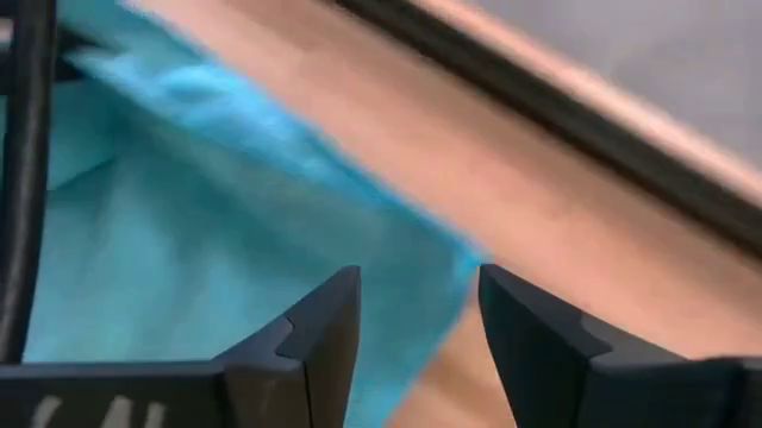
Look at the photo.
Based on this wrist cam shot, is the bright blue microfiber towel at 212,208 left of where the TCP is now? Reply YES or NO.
YES

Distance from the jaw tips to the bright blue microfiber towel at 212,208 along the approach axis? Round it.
4 inches

